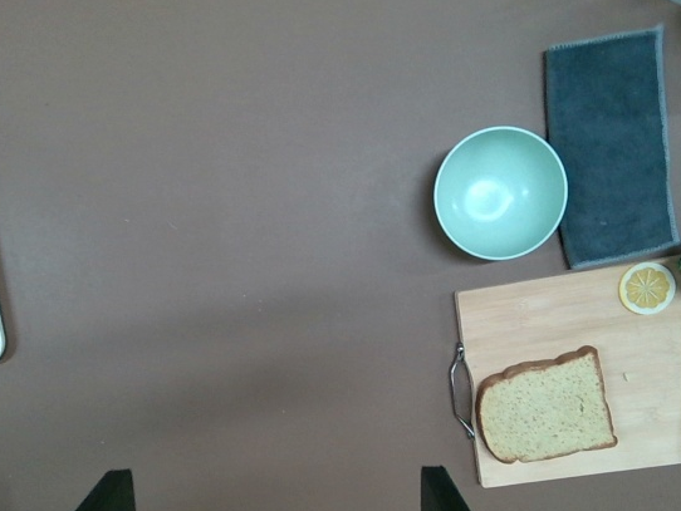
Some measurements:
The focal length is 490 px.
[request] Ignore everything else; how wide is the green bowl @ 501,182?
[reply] 5.2 inches.
